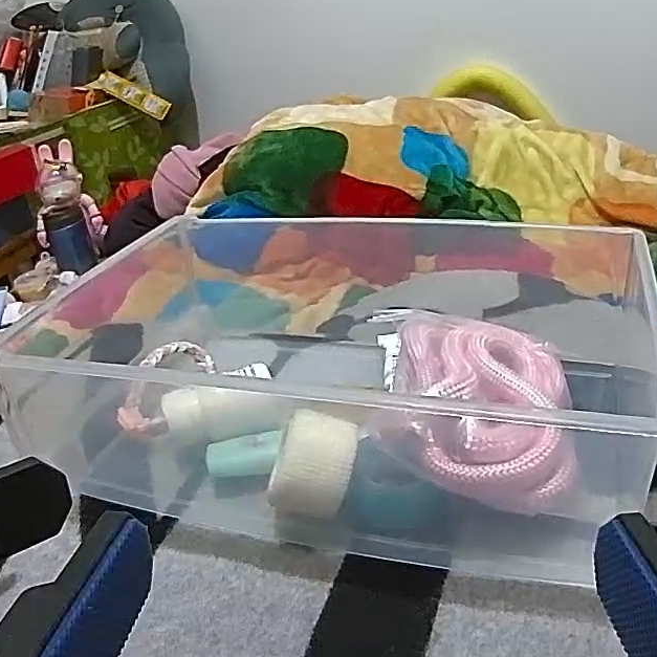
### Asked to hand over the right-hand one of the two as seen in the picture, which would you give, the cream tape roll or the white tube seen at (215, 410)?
the cream tape roll

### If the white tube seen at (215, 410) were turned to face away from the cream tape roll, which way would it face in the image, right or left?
left

